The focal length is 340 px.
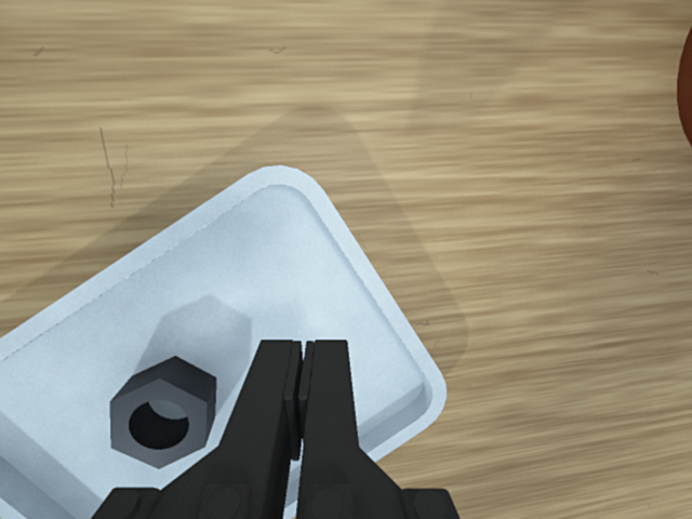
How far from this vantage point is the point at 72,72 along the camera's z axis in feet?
0.37

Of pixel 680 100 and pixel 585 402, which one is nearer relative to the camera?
pixel 680 100

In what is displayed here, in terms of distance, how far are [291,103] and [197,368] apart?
10.9cm

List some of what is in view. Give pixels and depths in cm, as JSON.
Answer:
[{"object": "tray", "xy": [211, 329], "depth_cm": 13.6}, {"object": "nut", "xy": [159, 430], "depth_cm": 13.3}]

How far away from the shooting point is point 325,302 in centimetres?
14.0

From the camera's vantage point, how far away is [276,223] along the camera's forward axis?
13.1 cm

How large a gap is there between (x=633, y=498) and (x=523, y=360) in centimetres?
12.2

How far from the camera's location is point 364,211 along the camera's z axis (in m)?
0.14

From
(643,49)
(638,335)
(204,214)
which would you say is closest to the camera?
(204,214)

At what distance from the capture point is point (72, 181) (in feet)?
0.40

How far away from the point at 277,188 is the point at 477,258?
9.0cm

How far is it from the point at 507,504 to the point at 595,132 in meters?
0.19

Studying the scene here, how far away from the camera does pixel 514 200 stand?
5.76 inches

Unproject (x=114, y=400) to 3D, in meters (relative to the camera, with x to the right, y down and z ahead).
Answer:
(-0.080, 0.049, 0.119)

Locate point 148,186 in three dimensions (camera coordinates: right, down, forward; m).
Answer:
(-0.072, -0.026, 0.124)

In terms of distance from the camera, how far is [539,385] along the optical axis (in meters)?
0.17

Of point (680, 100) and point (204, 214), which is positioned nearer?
point (204, 214)

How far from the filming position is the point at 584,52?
0.14 meters
